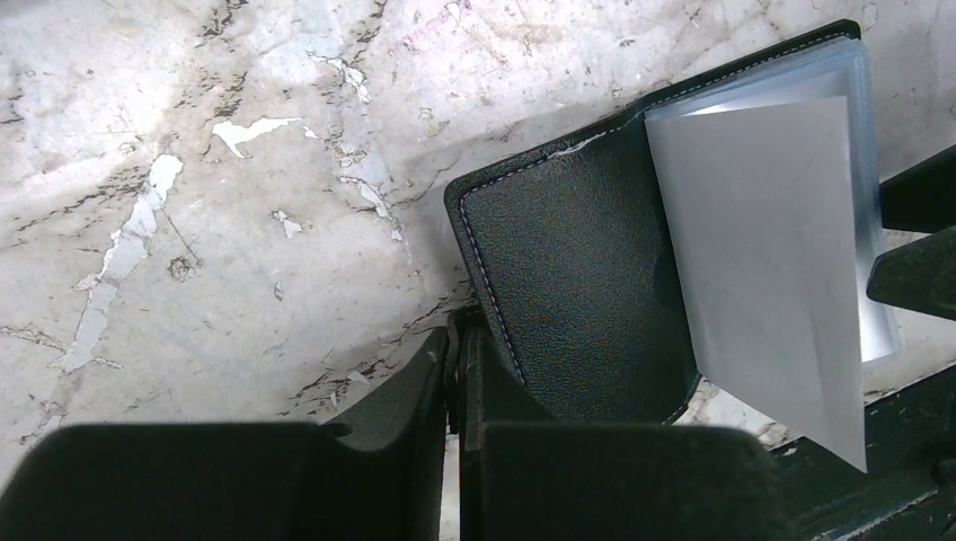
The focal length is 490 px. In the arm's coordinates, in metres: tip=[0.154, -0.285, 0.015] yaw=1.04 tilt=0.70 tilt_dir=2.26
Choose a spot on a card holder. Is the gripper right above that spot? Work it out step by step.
Card holder: pixel (556, 213)
Where the gripper would land: (453, 330)
Gap right in the image ≈ 0.032 m
Gap up in the image ≈ 0.037 m
Image right, in the arm's axes = (cos(yaw), sin(yaw)) = (cos(1.04), sin(1.04)) = (0.506, 0.862)
Image up, in the arm's axes = (-sin(yaw), cos(yaw)) = (-0.862, 0.506)
Move = gap right × image right + gap up × image up = 0.032 × (0.506, 0.862) + 0.037 × (-0.862, 0.506) = (-0.016, 0.046) m
Target = tip + move = (0.154, -0.285) + (-0.016, 0.046) = (0.138, -0.239) m
Length of the move = √((-0.016)² + 0.046²) = 0.049 m
Lined up (within 0.02 m)? 0.049 ≥ 0.02, so no
